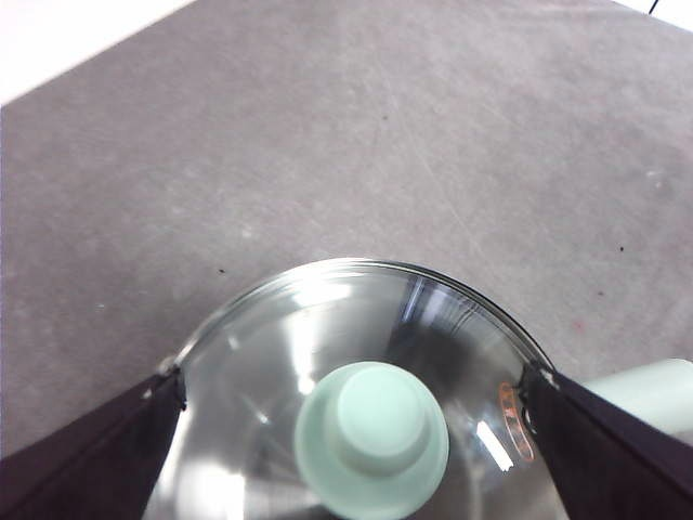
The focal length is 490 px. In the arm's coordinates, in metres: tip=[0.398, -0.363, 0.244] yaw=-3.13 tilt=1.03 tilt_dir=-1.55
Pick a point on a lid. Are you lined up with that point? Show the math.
Lid: at (289, 432)
Spot straight below the gripper: (358, 412)
Gap right in the picture ≈ -0.024 m
Gap up in the picture ≈ 0.006 m (as if seen from straight overhead; perspective puts the point's pixel below the landing spot)
Picture right, in the arm's axes = (cos(yaw), sin(yaw)) = (cos(-3.13), sin(-3.13)) = (-1.000, -0.012)
Picture up, in the arm's axes = (-sin(yaw), cos(yaw)) = (0.012, -1.000)
Move = gap right * picture right + gap up * picture up = -0.024 * (-1.000, -0.012) + 0.006 * (0.012, -1.000) = (0.024, -0.006) m
Goal = tip + move = (0.398, -0.363) + (0.024, -0.006) = (0.422, -0.369) m
Distance to move = sqrt(0.024^2 + (-0.006)^2) = 0.025 m
Lined up (within 0.02 m)? 0.025 >= 0.02, so no
